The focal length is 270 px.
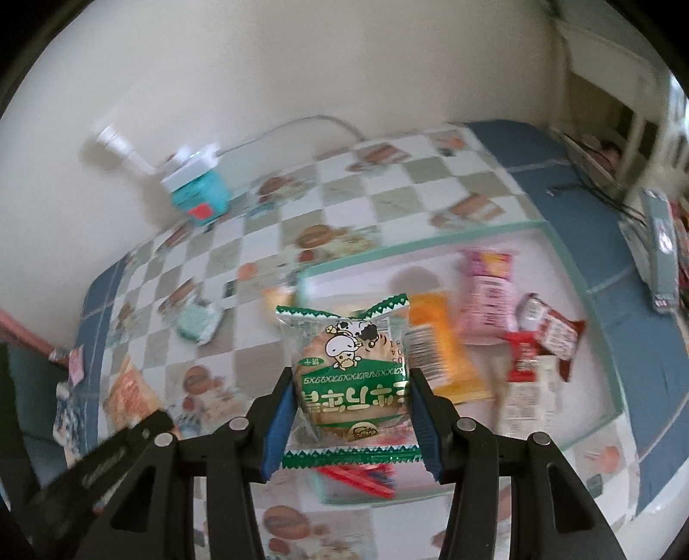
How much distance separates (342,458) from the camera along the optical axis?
10.1 centimetres

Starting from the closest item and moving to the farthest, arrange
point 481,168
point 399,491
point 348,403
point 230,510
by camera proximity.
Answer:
point 230,510
point 348,403
point 399,491
point 481,168

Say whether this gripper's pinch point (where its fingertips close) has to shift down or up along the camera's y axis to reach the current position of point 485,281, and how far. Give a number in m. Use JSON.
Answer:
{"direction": "up", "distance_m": 0.057}

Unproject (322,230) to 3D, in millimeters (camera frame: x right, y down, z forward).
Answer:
(-36, -97, 342)

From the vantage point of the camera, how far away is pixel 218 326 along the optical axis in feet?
1.037

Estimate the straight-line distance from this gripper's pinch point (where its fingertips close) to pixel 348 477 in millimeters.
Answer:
113

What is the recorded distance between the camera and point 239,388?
26.9 centimetres

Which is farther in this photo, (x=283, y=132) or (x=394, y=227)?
(x=283, y=132)

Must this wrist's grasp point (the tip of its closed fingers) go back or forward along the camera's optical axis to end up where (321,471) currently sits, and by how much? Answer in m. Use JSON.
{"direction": "forward", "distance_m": 0.054}

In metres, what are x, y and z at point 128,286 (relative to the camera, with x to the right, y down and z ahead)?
(-0.485, -0.038, 0.433)

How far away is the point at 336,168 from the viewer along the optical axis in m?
0.401

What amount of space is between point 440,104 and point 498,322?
0.426 metres

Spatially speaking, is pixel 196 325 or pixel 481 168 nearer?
pixel 196 325

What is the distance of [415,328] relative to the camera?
0.669 feet

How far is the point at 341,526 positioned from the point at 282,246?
339 millimetres

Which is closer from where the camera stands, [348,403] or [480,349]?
[348,403]

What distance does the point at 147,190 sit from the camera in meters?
0.396

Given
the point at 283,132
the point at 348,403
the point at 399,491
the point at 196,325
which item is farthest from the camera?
the point at 283,132

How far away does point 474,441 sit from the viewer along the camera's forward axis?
0.215 feet

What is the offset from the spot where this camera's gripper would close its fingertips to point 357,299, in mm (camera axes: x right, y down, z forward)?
(7, -41, 146)

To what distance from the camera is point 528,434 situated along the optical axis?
6.35 inches

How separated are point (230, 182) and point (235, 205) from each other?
6.4 centimetres

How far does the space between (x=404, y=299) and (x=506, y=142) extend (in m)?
0.446

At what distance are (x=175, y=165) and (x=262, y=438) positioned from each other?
1.490ft

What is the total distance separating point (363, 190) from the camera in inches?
14.23

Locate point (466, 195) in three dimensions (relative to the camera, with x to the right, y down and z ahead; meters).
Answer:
(0.158, -0.145, 0.311)

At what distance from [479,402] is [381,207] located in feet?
0.863
